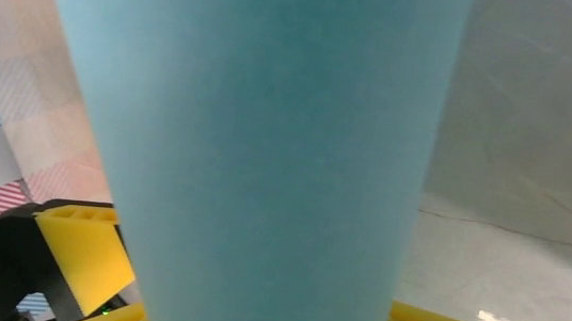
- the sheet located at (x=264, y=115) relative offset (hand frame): Left by 1 mm, up by 58 mm and back by 28 mm.
